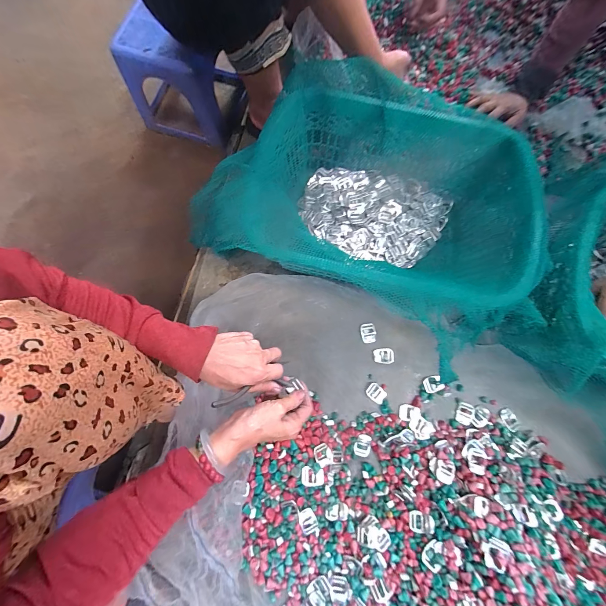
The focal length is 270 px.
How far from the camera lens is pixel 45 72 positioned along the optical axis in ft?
2.882

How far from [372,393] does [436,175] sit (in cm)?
47.4

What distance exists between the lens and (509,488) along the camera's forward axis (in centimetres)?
45.5

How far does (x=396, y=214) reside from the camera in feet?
1.817

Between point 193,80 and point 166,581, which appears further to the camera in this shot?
point 193,80

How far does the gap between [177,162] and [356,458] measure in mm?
865

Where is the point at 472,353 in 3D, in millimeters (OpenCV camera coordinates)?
(336, 99, 539)

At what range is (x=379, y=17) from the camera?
2.248 feet

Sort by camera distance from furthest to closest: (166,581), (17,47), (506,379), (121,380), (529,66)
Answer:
(17,47), (529,66), (506,379), (166,581), (121,380)

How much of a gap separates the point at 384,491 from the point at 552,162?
797 millimetres

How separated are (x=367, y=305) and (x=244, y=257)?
0.273 m

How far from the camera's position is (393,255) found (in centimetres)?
52.3

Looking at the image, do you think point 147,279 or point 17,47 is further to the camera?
point 17,47

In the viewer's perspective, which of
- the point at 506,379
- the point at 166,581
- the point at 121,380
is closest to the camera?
the point at 121,380

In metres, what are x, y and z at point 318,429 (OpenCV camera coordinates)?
(0.030, 0.237, 0.514)

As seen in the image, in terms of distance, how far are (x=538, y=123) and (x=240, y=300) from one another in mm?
825

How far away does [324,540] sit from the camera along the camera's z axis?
1.563ft

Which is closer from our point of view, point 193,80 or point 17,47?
point 193,80

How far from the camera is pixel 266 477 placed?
0.478 meters

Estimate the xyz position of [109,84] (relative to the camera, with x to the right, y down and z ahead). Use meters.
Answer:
(-0.607, -0.688, 0.862)

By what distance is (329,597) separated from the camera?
0.459 metres

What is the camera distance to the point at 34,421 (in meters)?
0.141

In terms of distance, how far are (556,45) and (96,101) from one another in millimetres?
1200
